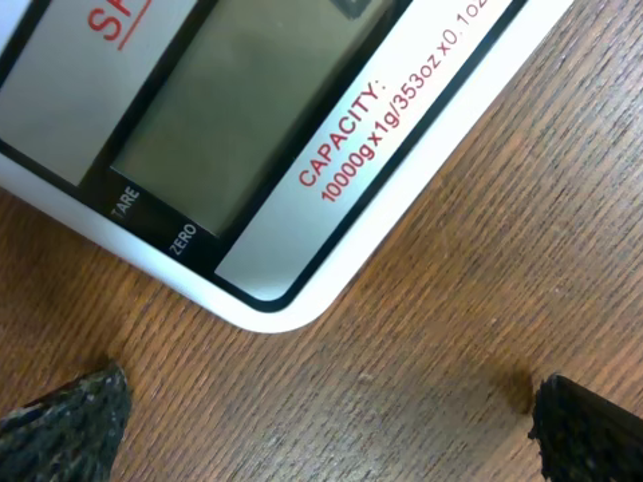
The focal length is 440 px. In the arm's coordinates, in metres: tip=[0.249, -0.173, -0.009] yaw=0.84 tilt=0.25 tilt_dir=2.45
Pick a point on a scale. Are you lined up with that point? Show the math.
Scale: pixel (229, 131)
Going straight down, the gripper lands at: (336, 385)
Offset right in the picture ≈ -0.018 m
Offset up in the picture ≈ 0.055 m
Picture right, in the arm's axes = (cos(yaw), sin(yaw)) = (cos(0.84), sin(0.84)) = (0.667, 0.745)
Picture up, in the arm's axes = (-sin(yaw), cos(yaw)) = (-0.745, 0.667)
Move = offset right × picture right + offset up × picture up = -0.018 × (0.667, 0.745) + 0.055 × (-0.745, 0.667) = (-0.053, 0.023) m
New position = tip + move = (0.249, -0.173) + (-0.053, 0.023) = (0.196, -0.150) m
Length of the move = √((-0.053)² + 0.023²) = 0.058 m
Lined up (within 0.02 m)? 0.058 ≥ 0.02, so no
